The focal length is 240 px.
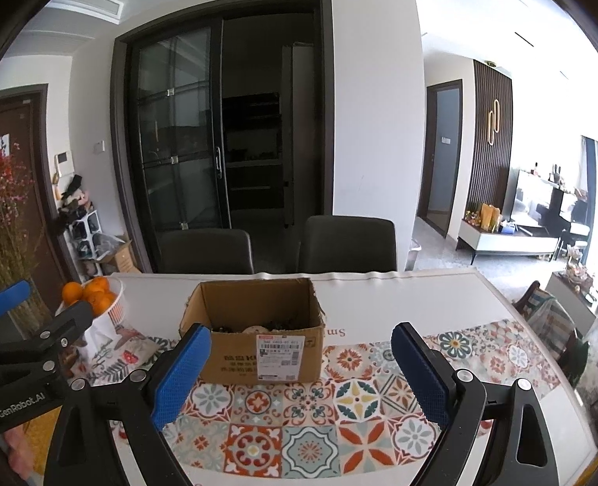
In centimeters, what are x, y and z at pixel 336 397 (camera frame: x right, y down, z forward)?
(7.1, 28.5, 37.7)

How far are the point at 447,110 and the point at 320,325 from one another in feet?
13.061

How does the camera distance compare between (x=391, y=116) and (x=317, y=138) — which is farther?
(x=317, y=138)

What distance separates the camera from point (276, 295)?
1.597ft

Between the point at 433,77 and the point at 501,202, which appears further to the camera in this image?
the point at 433,77

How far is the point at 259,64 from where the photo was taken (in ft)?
8.919

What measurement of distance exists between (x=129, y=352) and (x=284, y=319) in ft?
1.200

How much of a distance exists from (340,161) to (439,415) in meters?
1.482

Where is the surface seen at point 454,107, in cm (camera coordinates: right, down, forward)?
(232.6, -210.3, 266.6)

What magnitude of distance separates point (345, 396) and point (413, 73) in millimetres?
1714

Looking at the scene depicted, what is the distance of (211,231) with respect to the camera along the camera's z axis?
81.7 centimetres

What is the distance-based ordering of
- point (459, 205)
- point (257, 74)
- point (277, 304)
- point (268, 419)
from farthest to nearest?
point (257, 74) > point (459, 205) > point (277, 304) > point (268, 419)

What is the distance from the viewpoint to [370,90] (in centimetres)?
121.4

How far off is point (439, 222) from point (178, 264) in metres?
3.621

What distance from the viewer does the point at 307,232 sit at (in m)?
0.940

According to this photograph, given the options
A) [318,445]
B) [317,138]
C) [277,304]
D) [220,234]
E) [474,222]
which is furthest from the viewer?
[474,222]

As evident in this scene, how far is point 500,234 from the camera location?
199.5 cm

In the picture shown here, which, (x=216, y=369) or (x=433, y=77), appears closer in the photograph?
(x=216, y=369)

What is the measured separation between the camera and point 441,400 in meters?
0.060

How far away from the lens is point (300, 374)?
0.393 m

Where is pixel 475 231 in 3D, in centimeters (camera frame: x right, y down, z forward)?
(189.3, -15.3, 209.1)

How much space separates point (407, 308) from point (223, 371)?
1.611ft

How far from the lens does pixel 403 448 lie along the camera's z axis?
0.860 feet
